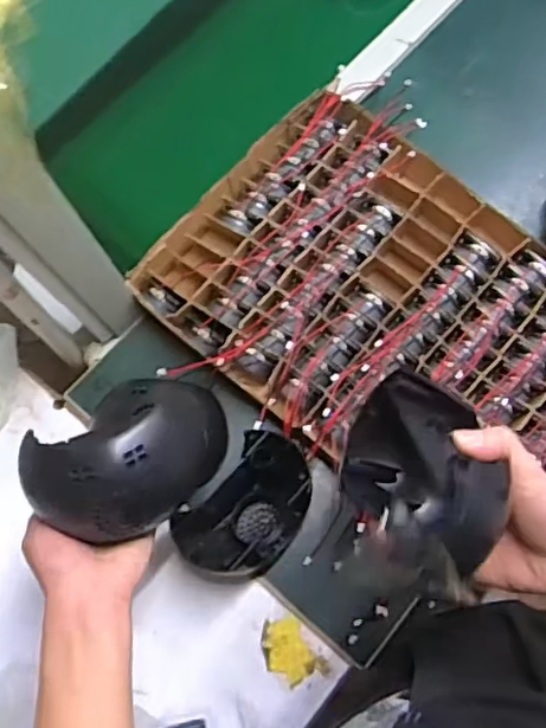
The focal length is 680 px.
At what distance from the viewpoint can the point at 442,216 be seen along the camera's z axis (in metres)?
0.706

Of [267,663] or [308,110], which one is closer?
[267,663]

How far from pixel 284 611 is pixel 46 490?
25.8cm

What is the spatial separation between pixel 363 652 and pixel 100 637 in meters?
0.286

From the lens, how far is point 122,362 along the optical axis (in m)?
0.717

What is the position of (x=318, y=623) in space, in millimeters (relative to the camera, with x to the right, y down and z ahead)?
(45, 246, 664)

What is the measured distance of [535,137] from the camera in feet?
3.057

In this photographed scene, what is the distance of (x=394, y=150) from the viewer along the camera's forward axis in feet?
2.347

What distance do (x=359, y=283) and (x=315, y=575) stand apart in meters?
0.291

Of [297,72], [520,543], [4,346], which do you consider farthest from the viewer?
[297,72]

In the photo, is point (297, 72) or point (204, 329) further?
point (297, 72)

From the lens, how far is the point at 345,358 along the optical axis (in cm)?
66.9

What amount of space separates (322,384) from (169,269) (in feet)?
0.714

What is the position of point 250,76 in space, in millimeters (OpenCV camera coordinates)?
(-31, -419, 978)

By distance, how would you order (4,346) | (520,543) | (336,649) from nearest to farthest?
(520,543) → (336,649) → (4,346)

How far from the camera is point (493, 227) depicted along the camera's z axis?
27.71 inches

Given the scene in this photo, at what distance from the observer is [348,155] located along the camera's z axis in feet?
2.385

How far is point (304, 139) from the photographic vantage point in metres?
0.720

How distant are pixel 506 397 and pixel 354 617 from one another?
0.832 ft

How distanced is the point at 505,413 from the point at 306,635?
278mm

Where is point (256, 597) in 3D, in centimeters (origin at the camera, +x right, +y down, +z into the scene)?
(-1.3, 21.4, 64.9)

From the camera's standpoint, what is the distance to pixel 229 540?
2.158ft
